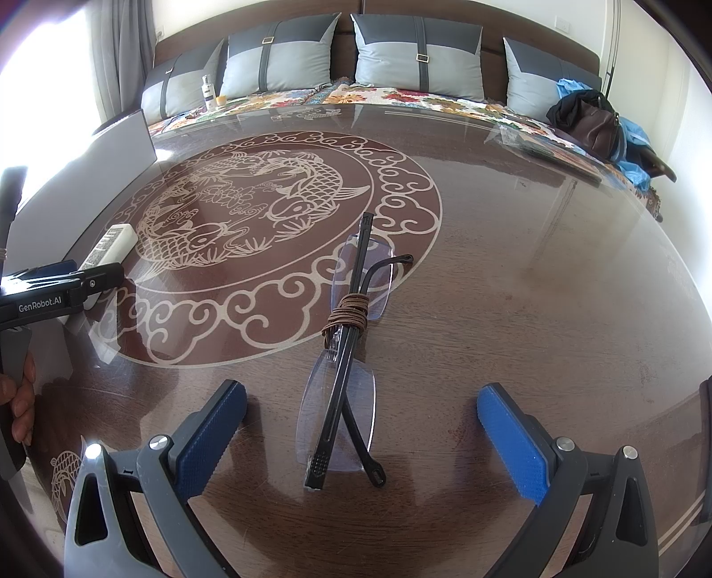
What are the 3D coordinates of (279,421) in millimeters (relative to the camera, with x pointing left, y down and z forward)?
(35, 50, 106)

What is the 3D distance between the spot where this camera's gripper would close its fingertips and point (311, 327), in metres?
0.04

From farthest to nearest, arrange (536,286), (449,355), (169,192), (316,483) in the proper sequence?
(169,192) > (536,286) > (449,355) > (316,483)

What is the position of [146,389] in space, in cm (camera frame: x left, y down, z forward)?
(11.5, 4.6, 10.9)

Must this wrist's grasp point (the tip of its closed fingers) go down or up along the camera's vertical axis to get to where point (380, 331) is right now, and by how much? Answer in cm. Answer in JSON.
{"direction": "up", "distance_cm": 2.4}

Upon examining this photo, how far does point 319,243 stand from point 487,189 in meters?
0.17

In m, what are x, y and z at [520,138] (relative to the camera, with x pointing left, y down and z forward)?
(-0.253, -0.263, 0.320)

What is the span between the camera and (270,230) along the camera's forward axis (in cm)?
17.9

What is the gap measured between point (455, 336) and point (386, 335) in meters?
0.04

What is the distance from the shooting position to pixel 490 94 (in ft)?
2.89

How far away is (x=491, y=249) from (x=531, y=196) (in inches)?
4.80

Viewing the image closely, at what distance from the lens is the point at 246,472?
9.2 centimetres

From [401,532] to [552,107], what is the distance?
1.35m

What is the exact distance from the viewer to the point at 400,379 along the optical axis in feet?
0.39

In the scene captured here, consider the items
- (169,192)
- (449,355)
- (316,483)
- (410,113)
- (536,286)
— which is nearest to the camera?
(316,483)

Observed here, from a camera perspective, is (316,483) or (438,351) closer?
(316,483)

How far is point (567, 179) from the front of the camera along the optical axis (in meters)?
0.27

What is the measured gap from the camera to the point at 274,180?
0.734 feet

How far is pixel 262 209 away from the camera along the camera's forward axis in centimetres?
19.6

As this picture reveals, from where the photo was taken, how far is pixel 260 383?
0.381 feet

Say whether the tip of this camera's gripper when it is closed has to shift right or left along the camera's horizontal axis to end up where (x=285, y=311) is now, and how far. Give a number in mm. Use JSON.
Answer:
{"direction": "left", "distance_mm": 40}

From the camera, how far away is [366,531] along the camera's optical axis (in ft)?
0.26

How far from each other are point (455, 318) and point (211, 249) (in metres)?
0.16

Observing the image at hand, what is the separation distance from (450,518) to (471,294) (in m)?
0.12

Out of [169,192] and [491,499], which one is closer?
[491,499]

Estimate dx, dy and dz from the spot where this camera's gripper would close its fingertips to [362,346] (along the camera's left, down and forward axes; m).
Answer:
(0.000, -0.017, -0.001)

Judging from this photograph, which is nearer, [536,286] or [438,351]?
[438,351]
